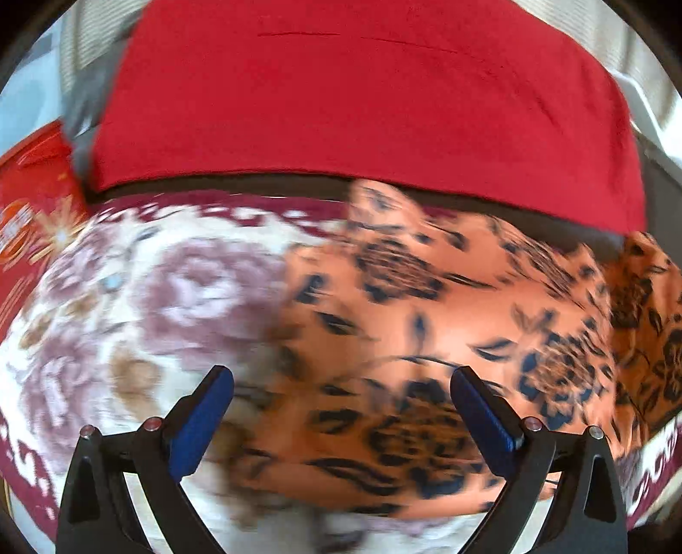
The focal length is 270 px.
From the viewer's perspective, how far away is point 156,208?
26.9cm

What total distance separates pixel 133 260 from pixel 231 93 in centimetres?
26.3

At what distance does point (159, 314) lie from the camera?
6.95 inches

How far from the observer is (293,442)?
0.120 metres

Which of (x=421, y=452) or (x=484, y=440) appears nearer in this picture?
(x=484, y=440)

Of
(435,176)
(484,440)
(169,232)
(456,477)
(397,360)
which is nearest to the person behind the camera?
(484,440)

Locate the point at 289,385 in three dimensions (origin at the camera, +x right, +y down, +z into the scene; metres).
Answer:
(-0.031, 0.065, 0.149)

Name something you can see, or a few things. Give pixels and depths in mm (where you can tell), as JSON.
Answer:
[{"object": "floral blanket", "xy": [124, 306], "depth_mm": 170}, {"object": "red patterned package", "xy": [26, 213]}, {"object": "red cloth", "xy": [362, 104], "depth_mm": 287}]

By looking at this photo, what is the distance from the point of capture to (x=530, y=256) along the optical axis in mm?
222

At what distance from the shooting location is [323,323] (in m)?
0.175

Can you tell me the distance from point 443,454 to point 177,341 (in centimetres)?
19.4

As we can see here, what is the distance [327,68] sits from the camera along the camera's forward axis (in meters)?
0.276

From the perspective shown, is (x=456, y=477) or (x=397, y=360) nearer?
(x=456, y=477)

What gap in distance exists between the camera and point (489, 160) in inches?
12.01

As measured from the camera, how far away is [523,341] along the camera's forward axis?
155 mm

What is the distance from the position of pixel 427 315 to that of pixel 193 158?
0.365m

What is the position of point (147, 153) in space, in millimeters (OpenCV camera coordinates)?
(-306, -202, 303)

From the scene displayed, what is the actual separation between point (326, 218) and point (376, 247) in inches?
3.72
